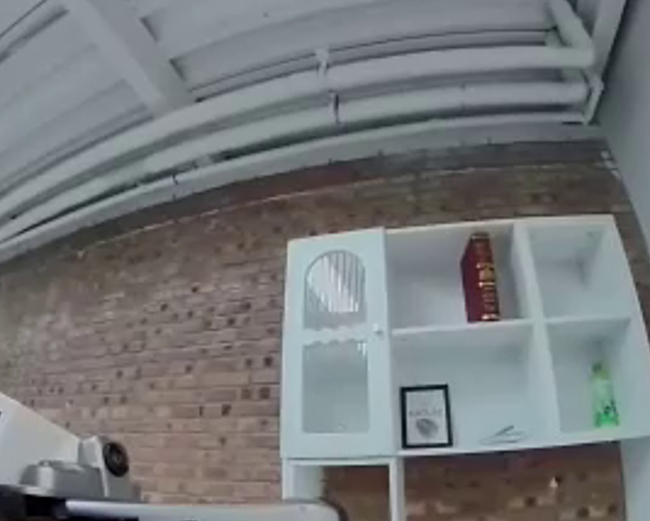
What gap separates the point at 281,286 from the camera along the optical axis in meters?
1.516

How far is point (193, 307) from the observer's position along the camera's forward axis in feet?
5.248

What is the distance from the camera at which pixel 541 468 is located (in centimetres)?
88.8

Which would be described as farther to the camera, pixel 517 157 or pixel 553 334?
pixel 517 157

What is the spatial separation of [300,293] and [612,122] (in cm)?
155.2

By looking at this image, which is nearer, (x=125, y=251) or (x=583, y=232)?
(x=583, y=232)

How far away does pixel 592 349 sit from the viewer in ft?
3.123

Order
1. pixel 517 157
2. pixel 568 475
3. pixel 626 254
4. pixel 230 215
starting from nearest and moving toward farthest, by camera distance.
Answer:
1. pixel 568 475
2. pixel 626 254
3. pixel 517 157
4. pixel 230 215

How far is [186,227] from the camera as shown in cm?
186.4

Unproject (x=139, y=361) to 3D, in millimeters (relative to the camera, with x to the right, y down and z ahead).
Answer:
(-845, 418, 1553)

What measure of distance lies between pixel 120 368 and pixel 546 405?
171.8cm

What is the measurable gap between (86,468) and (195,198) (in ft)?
6.449

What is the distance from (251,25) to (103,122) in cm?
101.6

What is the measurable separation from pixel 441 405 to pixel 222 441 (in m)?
0.828

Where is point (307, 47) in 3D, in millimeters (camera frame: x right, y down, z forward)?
(-96, -987, 1677)

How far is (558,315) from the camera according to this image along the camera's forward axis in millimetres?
1058

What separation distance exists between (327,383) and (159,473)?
0.915 meters

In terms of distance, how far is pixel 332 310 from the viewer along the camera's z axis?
103.0 centimetres

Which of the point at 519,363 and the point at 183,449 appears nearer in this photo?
the point at 519,363

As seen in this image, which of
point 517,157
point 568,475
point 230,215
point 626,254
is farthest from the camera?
point 230,215

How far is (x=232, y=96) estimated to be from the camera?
1459 mm

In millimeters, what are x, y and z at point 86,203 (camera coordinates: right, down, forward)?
(-1337, -370, 1982)

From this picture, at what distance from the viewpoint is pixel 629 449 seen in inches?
29.13
